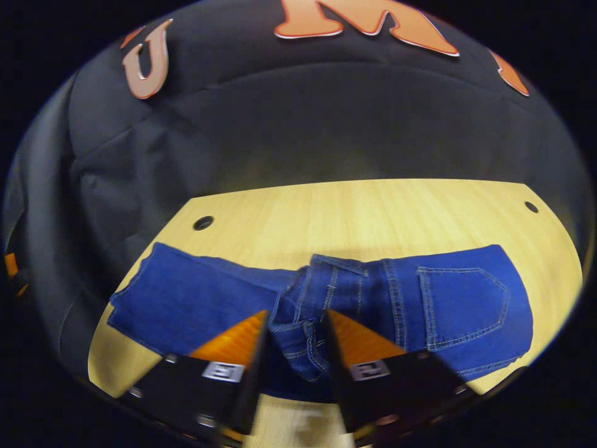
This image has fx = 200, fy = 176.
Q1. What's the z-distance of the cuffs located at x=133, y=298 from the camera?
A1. 25.2 centimetres

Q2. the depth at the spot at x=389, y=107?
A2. 30.2 centimetres

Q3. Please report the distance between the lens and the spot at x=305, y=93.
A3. 30.7 centimetres

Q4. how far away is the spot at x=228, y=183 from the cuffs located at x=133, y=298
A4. 40.7 centimetres

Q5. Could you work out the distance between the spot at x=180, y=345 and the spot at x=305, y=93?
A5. 50.9 centimetres

